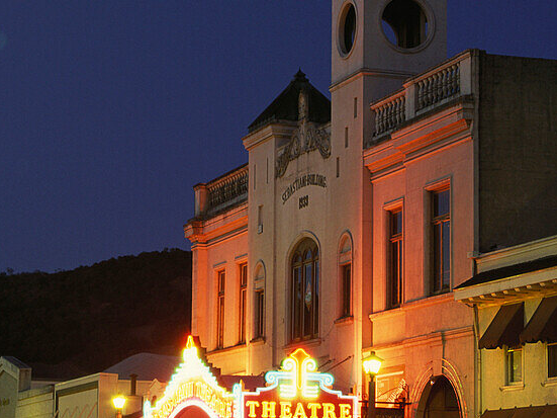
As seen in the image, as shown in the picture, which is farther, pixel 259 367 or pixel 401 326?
pixel 259 367

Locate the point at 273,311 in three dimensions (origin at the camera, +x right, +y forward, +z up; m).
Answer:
(-0.16, 48.81, -3.26)

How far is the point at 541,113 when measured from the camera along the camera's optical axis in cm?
3800

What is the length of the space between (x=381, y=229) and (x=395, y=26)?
21.6 ft

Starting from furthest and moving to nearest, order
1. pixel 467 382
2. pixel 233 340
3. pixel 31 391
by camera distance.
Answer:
pixel 31 391
pixel 233 340
pixel 467 382

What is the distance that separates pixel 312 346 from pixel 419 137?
30.3ft

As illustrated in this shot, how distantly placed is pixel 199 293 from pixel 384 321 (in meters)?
15.6

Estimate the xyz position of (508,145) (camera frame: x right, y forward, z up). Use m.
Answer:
(5.67, 37.35, 1.56)

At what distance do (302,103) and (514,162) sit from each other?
1227 centimetres

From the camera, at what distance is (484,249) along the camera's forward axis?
37.0 m

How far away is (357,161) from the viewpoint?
4287 cm

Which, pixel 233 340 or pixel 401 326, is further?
pixel 233 340

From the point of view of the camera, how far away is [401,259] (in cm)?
4085

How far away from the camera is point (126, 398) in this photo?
5992 centimetres

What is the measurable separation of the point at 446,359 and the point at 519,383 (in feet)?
10.3

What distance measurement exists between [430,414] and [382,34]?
35.8 ft

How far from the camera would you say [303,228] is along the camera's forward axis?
46763 mm

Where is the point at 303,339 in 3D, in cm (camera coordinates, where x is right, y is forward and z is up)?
(77, 4638, -395)

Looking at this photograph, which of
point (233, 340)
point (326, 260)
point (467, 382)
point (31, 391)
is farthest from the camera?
point (31, 391)

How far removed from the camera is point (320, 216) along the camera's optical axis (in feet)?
149

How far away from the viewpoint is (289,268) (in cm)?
4806

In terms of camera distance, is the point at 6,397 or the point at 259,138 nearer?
the point at 259,138

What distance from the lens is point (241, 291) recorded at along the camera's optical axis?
53.2 metres
